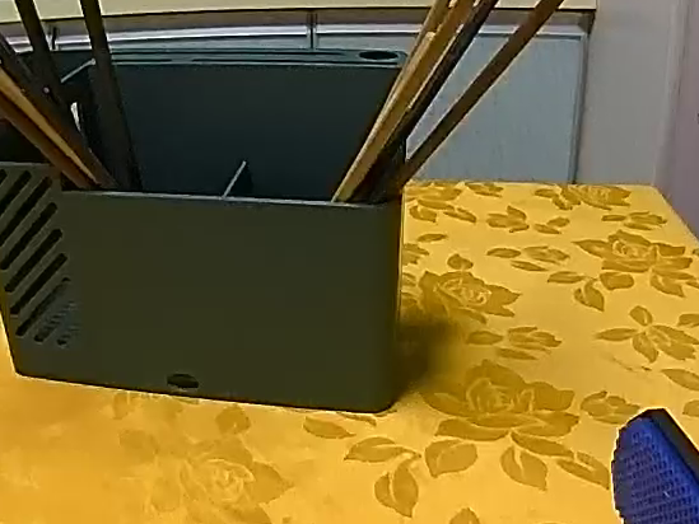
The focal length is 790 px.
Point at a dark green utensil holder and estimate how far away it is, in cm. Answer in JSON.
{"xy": [231, 284], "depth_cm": 35.8}
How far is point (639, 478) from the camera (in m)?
0.097
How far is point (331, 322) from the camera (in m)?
0.358
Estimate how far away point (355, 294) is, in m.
0.349
